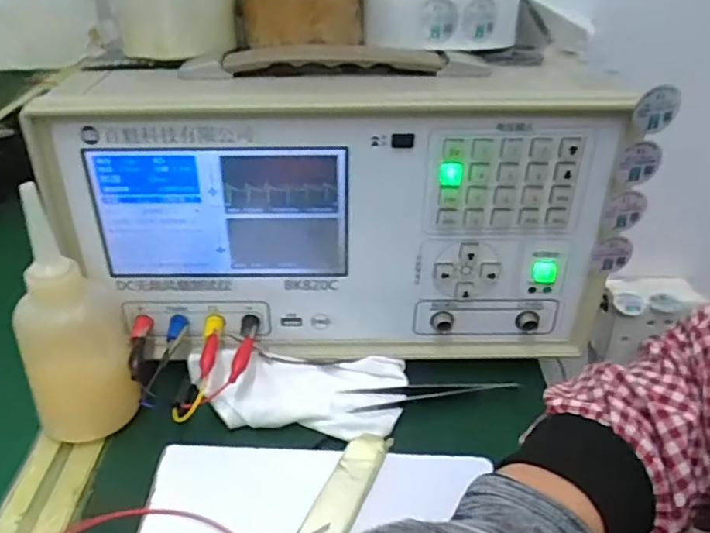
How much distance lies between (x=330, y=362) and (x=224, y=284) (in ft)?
0.30

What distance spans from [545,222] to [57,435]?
33.4cm

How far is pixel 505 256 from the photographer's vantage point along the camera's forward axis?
1.311 feet

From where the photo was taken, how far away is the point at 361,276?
0.47 m

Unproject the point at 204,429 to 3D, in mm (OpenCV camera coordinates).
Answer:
(-96, 103, 378)

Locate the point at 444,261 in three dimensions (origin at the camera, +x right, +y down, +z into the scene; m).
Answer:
(0.059, -0.003, 0.401)

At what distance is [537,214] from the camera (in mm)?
379

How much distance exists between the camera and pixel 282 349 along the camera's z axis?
426 millimetres

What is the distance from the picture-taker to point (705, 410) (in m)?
0.32

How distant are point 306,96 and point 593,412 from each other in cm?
22.8

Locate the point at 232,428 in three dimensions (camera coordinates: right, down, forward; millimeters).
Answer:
(-80, 106, 391)

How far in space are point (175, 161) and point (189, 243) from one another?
2.25 inches

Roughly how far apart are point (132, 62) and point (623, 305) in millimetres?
482

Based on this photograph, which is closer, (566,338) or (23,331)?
(23,331)

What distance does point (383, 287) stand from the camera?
479 millimetres

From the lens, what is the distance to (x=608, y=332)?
61.1 cm

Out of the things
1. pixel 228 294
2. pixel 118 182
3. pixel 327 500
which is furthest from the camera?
pixel 228 294

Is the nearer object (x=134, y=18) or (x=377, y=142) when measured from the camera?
(x=377, y=142)

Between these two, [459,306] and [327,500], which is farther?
[459,306]

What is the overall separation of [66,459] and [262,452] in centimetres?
12.6

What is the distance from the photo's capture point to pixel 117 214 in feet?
1.24

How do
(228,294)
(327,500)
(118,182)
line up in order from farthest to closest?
(228,294) → (118,182) → (327,500)

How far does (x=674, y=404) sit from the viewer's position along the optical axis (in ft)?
1.05
